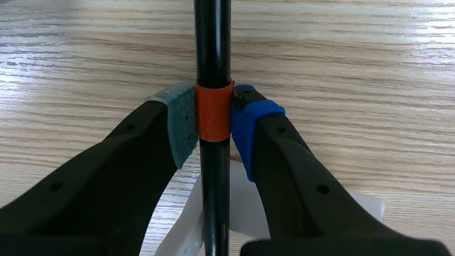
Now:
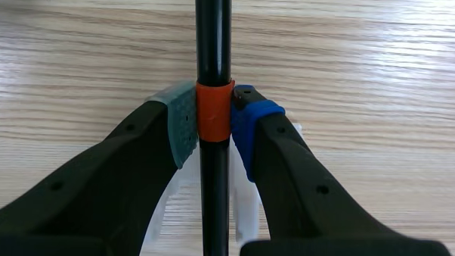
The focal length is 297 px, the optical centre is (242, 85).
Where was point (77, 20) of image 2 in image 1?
[117, 48]
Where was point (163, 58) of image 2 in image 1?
hidden
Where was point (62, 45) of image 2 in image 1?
[100, 75]
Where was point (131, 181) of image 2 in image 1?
on the gripper
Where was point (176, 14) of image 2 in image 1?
[235, 40]
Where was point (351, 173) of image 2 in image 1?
[432, 218]
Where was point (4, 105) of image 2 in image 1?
[42, 135]
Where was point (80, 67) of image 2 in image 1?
[121, 98]
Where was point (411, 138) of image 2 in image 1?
out of view
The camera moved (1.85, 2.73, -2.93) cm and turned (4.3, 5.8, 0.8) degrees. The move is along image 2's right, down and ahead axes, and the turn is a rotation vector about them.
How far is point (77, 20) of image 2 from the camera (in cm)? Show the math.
In image 1: (117, 48)
Lens distortion: small
With the camera's turn undone = (117, 48) rotated by (-4.3, -5.8, -0.8) degrees = (80, 71)
Shift in y = 71 - 20 = 51 px
Pixels from centre = 71 - 85 = -14 px
Depth = (focal length * move down - pixels from centre * move ahead) / shift = (297 * 2.73 - (-14) * (-2.93)) / 51 = (810.81 - 41.02) / 51 = 769.79 / 51 = 15.1 cm
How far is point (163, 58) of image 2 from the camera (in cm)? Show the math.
In image 1: hidden, so can't triangulate
Depth by eye: about 16.0 cm
